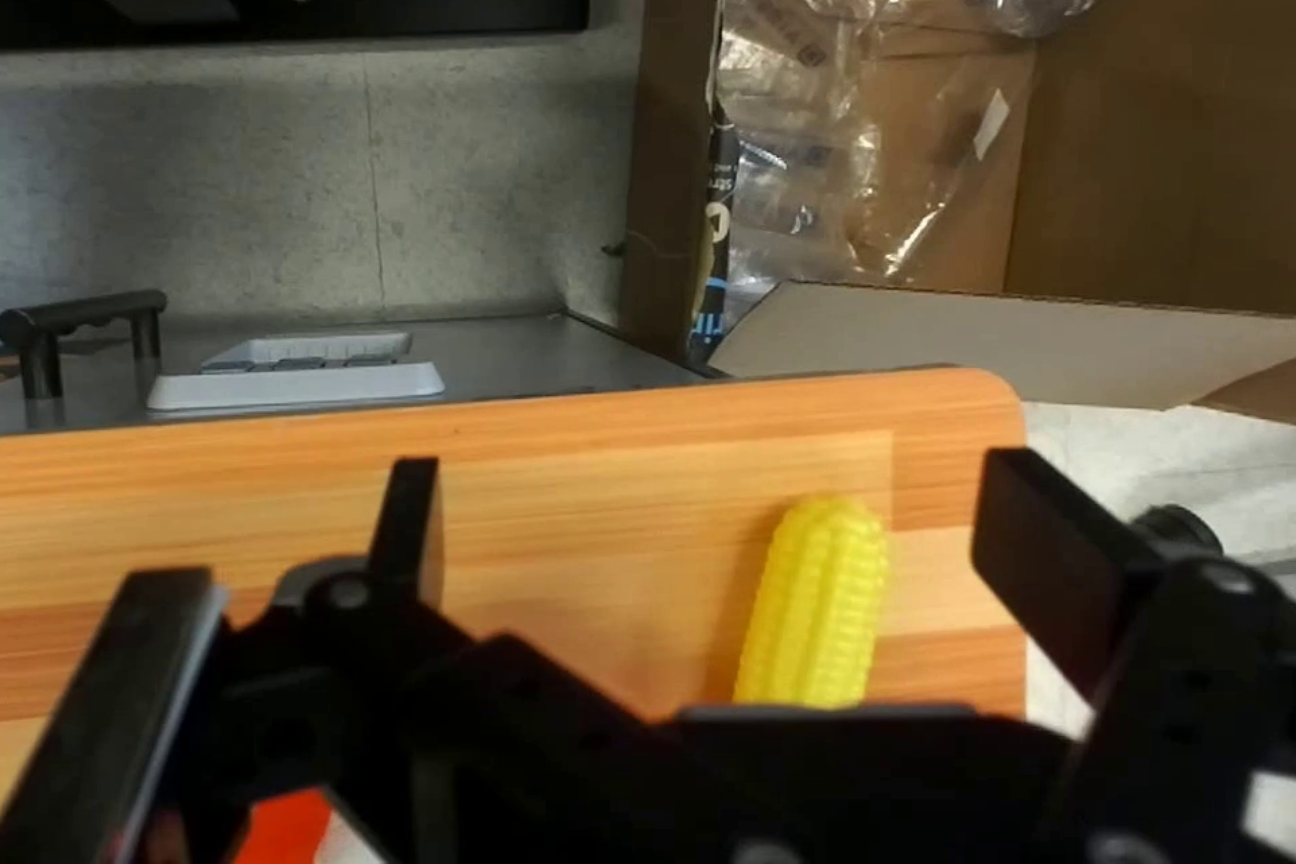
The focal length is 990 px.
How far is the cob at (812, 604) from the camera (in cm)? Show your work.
Physical size ≈ 3.3 cm
Edge pixels: (755, 592), (879, 619)
Size in the image = √((879 − 755)² + (619 − 592)²) = 127 px
Depth = focal length × physical size ÷ size in the image = 990 × 3.3 ÷ 127 = 25.7 cm
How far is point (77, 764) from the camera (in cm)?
8.7
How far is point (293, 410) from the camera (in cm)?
28.3
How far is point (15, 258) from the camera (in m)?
0.766
